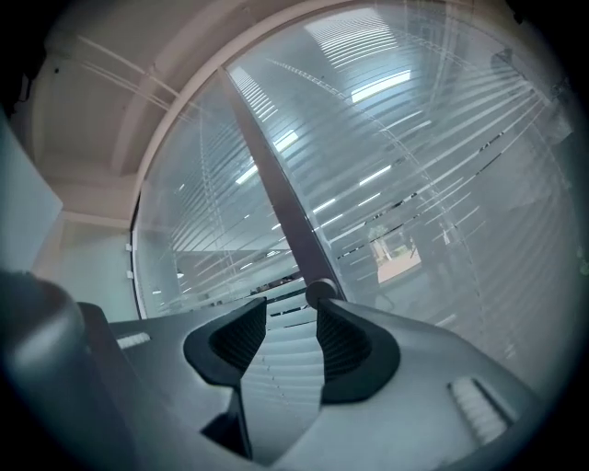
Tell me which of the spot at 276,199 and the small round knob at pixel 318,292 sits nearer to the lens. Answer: The small round knob at pixel 318,292, it seems.
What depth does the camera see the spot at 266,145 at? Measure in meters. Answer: That's 0.185 m.
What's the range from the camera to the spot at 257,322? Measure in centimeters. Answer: The camera is 8.2 cm from the spot at 257,322.
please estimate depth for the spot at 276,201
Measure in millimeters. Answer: Somewhere near 170 mm.
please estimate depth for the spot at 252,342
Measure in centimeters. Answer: The camera is 7.4 cm from the spot at 252,342.
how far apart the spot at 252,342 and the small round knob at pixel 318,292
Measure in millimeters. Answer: Around 74 mm.
